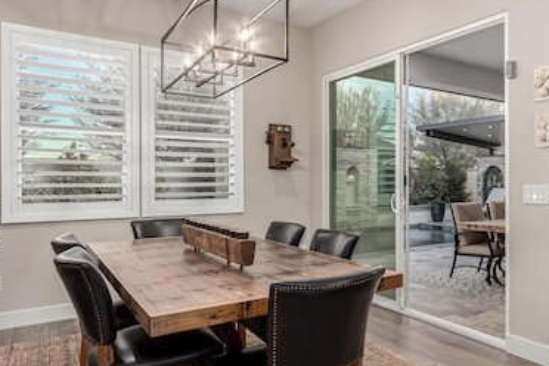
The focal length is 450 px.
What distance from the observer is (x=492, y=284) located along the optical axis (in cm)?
476

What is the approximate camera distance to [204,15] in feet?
15.4

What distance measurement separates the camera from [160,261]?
8.33 feet

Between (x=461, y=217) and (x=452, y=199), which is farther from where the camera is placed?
(x=452, y=199)

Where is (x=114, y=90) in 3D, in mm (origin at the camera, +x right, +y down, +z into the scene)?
(-1415, -842, 4363)

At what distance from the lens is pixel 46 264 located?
4124 millimetres

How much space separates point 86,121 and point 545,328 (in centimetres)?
398

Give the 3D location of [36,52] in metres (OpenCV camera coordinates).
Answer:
(-1.95, -1.10, 4.12)

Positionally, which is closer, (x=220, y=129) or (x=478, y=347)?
(x=478, y=347)

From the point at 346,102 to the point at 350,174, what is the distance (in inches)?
30.7

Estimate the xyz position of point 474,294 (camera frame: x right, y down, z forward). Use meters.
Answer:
(2.07, 1.15, 4.37)

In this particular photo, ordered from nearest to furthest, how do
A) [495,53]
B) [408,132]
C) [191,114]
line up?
[408,132]
[191,114]
[495,53]

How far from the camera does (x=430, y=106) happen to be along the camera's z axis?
8604 millimetres

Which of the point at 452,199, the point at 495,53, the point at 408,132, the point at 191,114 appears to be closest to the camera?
the point at 408,132

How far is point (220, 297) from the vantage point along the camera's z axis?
1745 millimetres

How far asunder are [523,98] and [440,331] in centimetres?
189

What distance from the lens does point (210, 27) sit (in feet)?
15.9

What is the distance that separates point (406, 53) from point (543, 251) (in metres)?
2.07

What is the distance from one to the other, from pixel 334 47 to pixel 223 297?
373 cm

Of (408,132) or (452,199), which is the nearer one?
(408,132)

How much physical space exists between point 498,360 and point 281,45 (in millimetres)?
3882

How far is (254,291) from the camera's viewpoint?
181 cm

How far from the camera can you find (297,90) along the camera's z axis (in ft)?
17.1
